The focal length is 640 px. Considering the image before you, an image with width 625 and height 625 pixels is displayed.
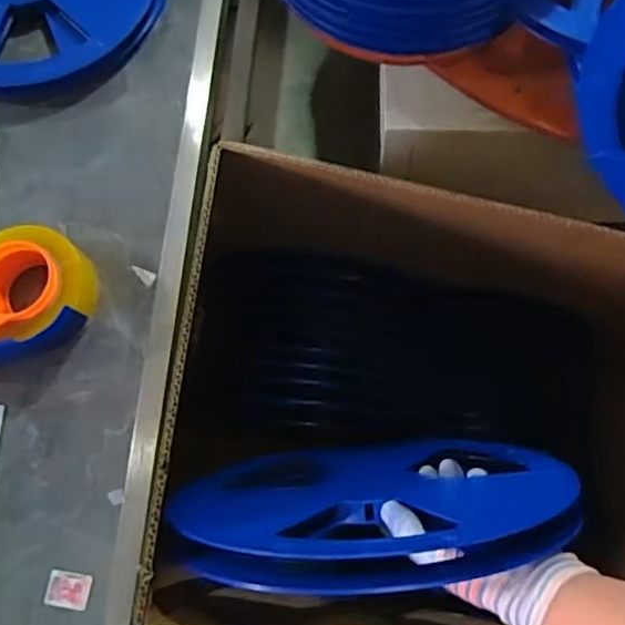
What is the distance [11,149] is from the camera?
75.7cm

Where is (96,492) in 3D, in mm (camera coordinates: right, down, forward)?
(-213, 176, 663)

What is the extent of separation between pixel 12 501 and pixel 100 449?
0.10 metres

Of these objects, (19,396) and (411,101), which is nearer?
(19,396)

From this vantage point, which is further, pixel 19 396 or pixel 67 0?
pixel 67 0

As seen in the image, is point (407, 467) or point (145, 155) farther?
point (145, 155)

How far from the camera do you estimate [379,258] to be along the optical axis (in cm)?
72.8

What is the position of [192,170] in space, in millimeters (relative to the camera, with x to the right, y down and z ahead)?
(-139, -168, 749)

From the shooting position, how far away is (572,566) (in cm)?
42.4

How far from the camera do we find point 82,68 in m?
0.73

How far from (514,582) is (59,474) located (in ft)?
1.50

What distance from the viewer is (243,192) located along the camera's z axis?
2.326 ft

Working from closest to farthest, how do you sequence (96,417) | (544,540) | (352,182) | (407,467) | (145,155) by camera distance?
(544,540) → (352,182) → (407,467) → (96,417) → (145,155)

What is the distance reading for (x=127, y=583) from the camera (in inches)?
24.96

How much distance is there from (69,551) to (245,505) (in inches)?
9.35

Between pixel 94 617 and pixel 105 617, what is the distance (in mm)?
12

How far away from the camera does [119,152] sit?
29.87 inches

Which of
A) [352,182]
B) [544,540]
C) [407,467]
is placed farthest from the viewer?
[407,467]

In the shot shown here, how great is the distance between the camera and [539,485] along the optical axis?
0.50m

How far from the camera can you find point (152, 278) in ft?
2.33

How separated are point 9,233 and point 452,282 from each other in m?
0.48

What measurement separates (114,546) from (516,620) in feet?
1.29

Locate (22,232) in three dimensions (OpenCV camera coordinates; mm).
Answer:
(-299, -85, 677)
